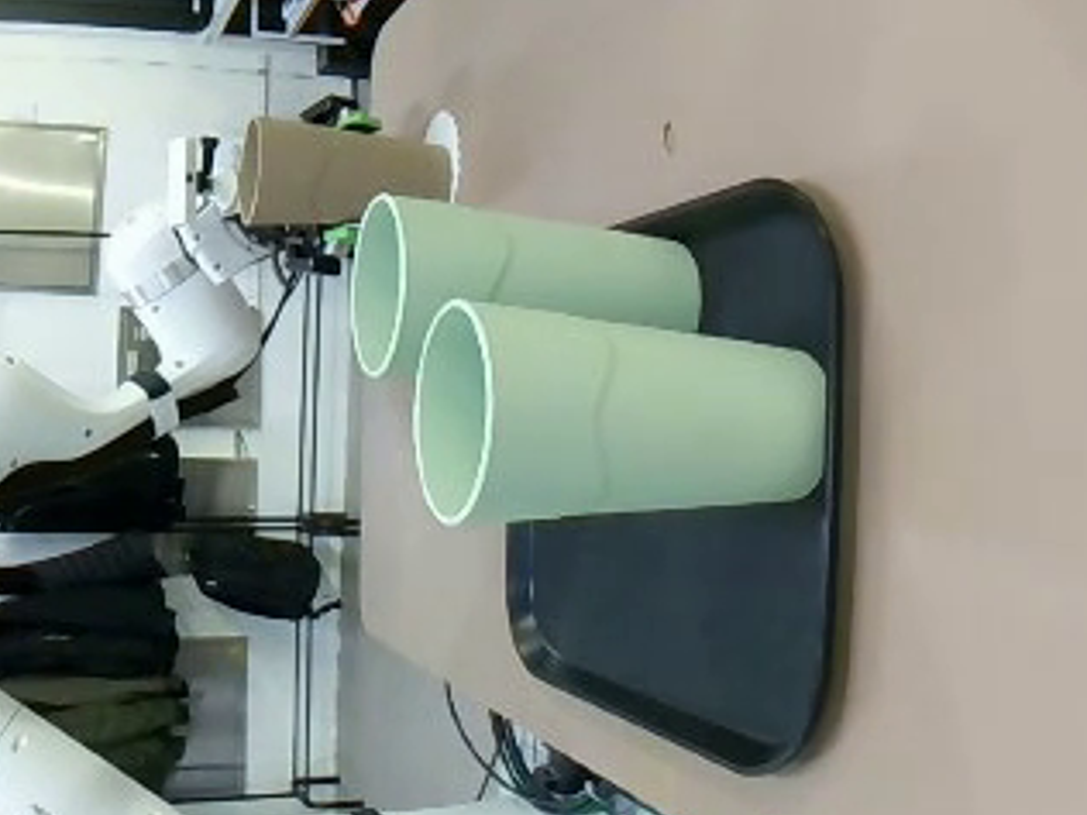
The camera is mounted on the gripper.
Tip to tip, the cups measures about 0.174m.
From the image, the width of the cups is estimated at 0.073m.
